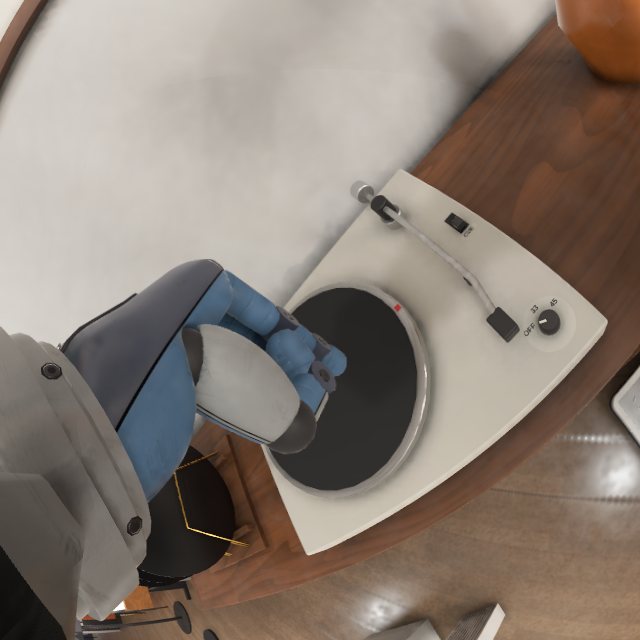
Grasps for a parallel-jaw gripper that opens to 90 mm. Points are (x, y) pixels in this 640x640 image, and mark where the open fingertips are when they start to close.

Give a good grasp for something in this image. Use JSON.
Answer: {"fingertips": [[545, 300], [551, 348]]}

